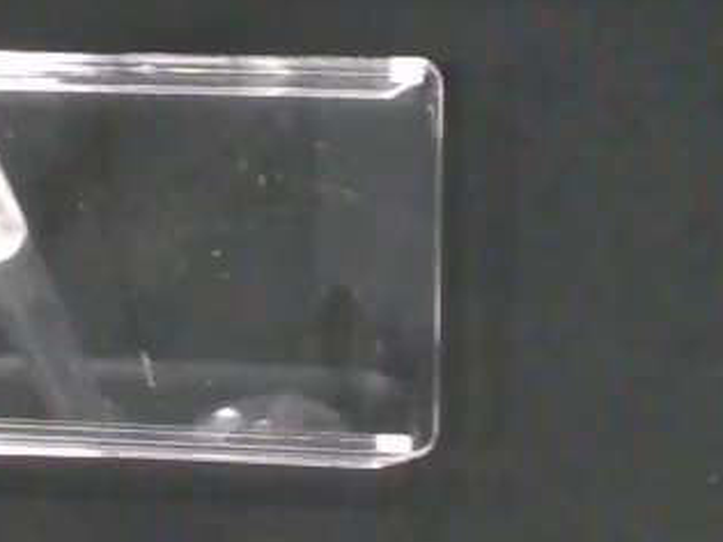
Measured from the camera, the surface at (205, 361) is 297 mm away.
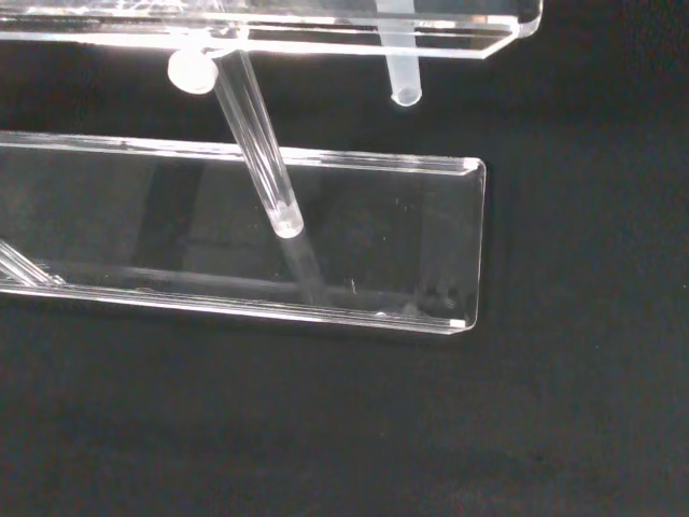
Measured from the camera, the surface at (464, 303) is 318 mm away.
